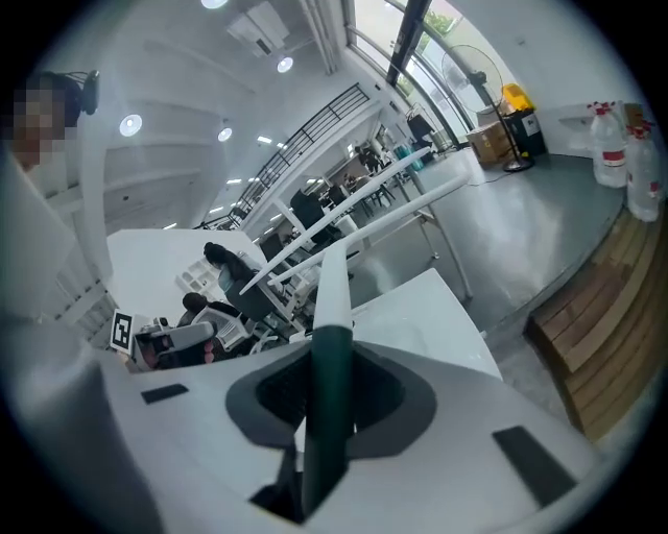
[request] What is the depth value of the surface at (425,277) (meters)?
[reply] The depth is 0.395 meters.
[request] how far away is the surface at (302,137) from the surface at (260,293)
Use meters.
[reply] About 5.616 meters, straight-line.
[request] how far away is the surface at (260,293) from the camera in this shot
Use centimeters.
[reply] Somewhere near 121.5 centimeters.
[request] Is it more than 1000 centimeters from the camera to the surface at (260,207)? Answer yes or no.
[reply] no
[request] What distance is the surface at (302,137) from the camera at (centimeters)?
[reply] Roughly 447.2 centimeters.
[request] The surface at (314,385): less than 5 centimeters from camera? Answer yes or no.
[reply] no
